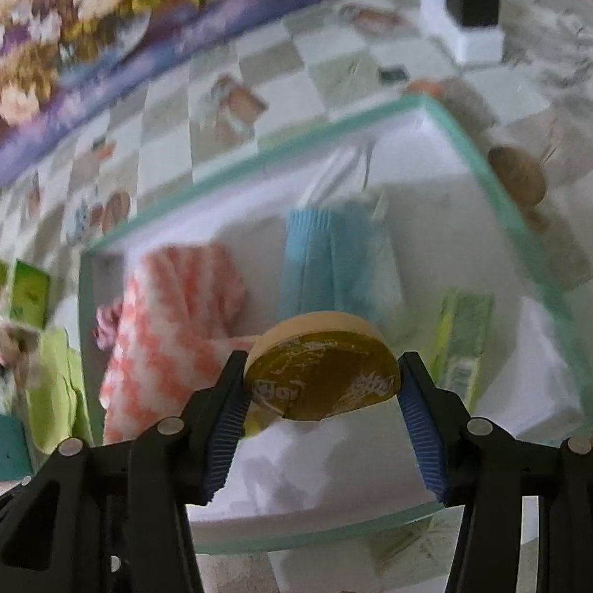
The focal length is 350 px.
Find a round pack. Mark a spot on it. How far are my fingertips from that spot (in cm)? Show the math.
Where the fingertips would meet: pixel (323, 363), depth ≈ 12.9 cm
Round pack: pixel (321, 374), depth ≈ 10.4 cm
Ahead = object depth - fingertip depth = 10.4 - 12.9 = -2.5 cm
Right of the fingertips ≈ -0.1 cm
Down from the fingertips ≈ -0.3 cm
Straight-line distance = sqrt(ahead^2 + right^2 + down^2) = sqrt((-2.5)^2 + (-0.1)^2 + (-0.3)^2) = 2.5 cm
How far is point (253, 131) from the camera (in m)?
0.280
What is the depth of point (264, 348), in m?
0.099
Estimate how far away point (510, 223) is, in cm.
17.9
